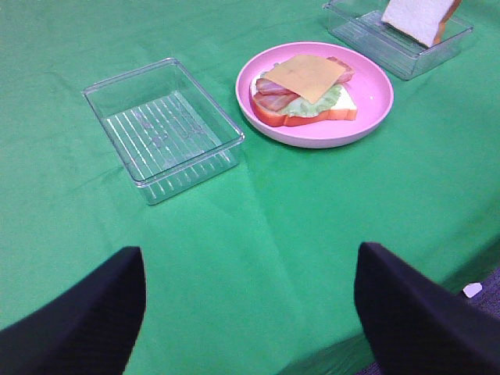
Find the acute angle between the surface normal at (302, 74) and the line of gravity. 9°.
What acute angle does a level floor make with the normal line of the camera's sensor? 52°.
